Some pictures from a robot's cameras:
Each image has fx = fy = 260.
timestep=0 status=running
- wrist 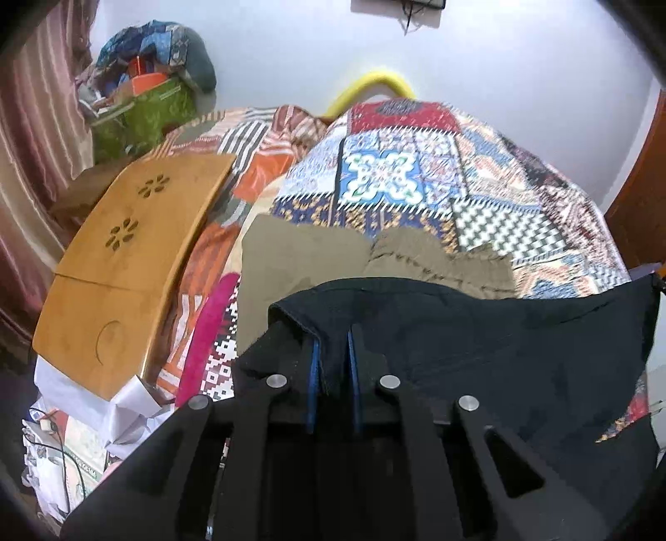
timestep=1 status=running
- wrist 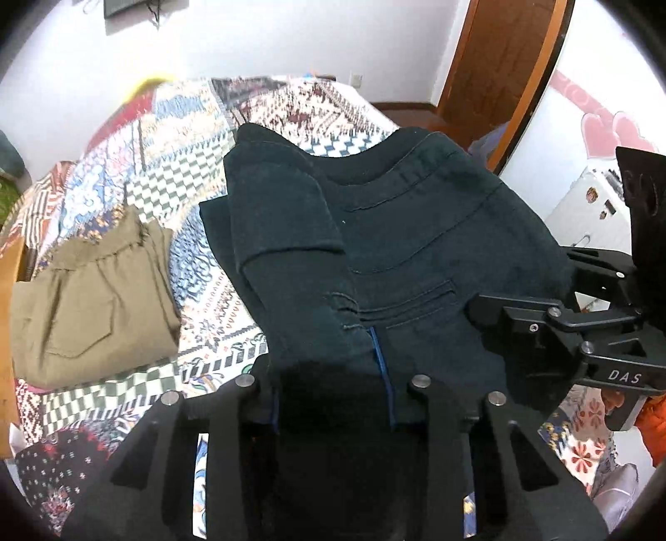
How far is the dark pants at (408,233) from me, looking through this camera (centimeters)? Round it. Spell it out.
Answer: fifteen centimetres
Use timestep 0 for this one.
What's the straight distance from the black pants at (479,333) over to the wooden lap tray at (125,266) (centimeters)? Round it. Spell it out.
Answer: forty-six centimetres
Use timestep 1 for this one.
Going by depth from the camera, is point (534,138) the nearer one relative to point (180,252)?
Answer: no
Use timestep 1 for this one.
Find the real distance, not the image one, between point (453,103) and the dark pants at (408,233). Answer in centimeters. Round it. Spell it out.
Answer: two hundred seventeen centimetres
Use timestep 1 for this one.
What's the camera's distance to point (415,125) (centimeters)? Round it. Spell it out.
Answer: one hundred fifty-nine centimetres
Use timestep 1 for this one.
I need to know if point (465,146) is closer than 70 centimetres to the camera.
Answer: no
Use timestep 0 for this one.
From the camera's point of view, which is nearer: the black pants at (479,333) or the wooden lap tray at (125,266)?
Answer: the black pants
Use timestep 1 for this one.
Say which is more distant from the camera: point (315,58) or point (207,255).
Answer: point (315,58)
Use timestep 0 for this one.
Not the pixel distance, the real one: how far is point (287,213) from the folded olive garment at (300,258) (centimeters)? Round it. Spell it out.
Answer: fifteen centimetres
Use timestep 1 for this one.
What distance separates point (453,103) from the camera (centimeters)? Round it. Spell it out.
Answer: one hundred sixty centimetres
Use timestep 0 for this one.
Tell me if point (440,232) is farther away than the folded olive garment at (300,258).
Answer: yes
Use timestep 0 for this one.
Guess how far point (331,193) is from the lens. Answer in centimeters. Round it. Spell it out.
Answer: thirty-seven centimetres
